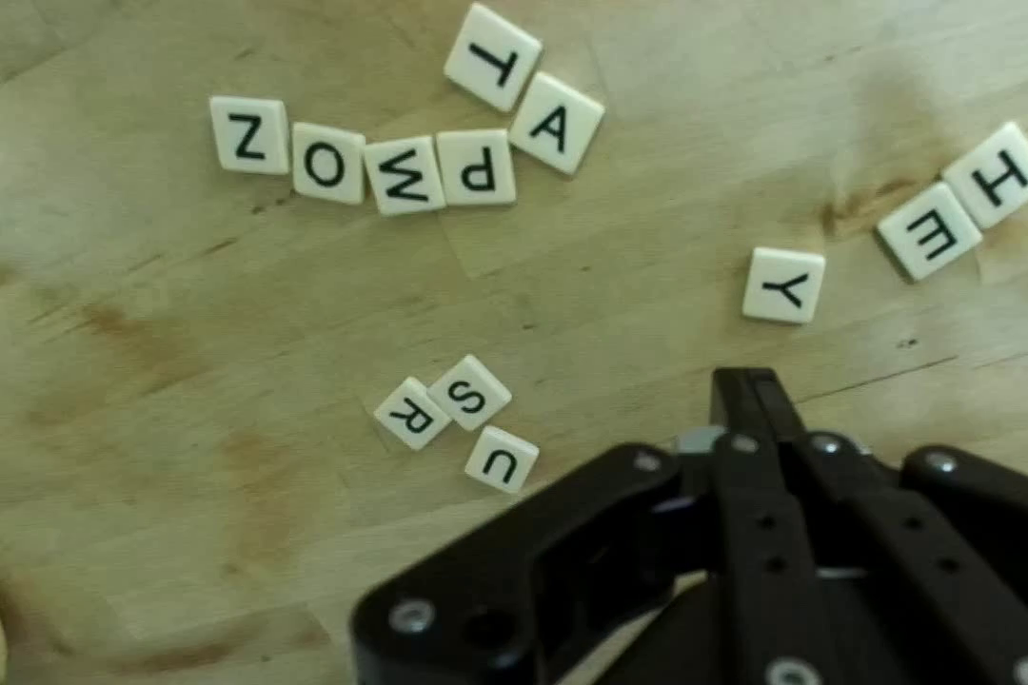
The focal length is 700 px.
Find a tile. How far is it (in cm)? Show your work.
Position in the image: (1000, 174)
Edge pixels: (977, 147), (1020, 206)
Size in the image = sqrt((1020 - 977)^2 + (206 - 147)^2) = 73 px
Actual size: about 1.8 cm
Depth = focal length * actual size / size in the image = 700 * 1.8 / 73 = 17.3 cm
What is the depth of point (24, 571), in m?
0.270
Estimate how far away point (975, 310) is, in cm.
18.4
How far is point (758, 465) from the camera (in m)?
0.121
